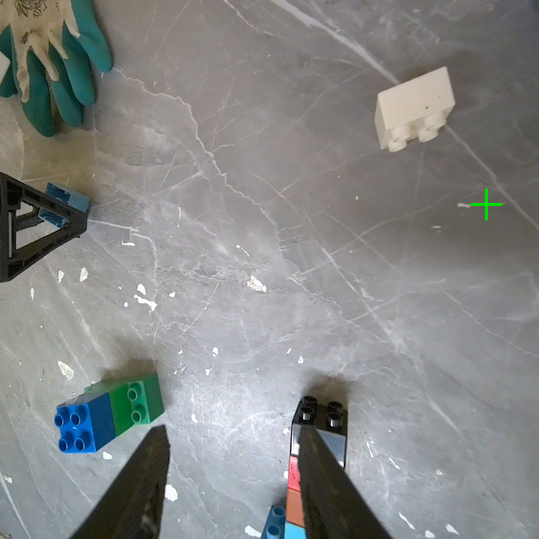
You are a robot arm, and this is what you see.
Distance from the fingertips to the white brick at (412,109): 17.3 cm.
